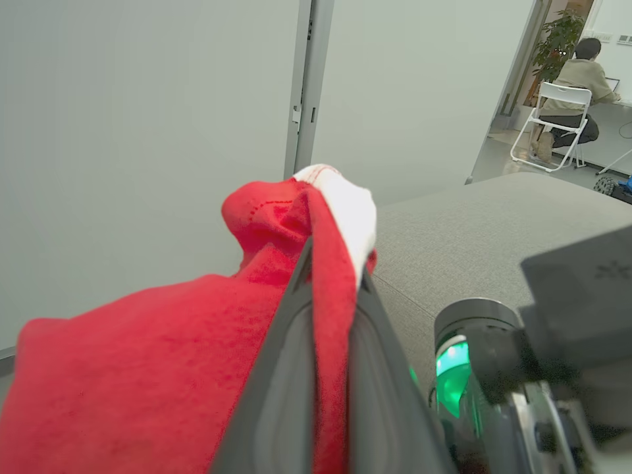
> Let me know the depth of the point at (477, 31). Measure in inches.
About 40.1 in
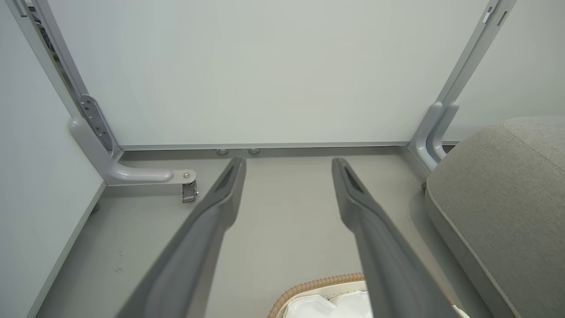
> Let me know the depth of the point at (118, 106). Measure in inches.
About 23.2 in
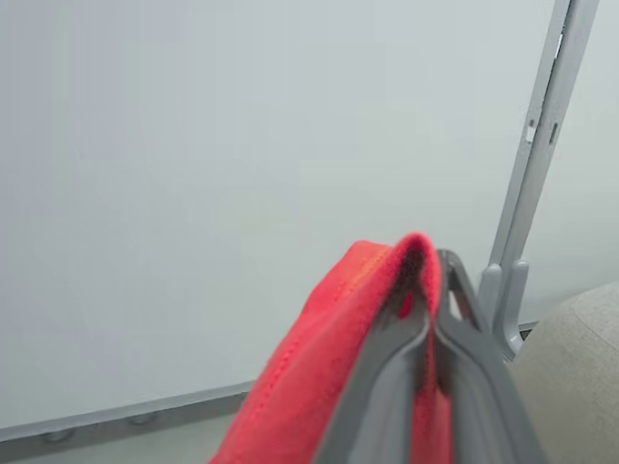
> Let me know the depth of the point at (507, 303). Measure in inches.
About 33.5 in
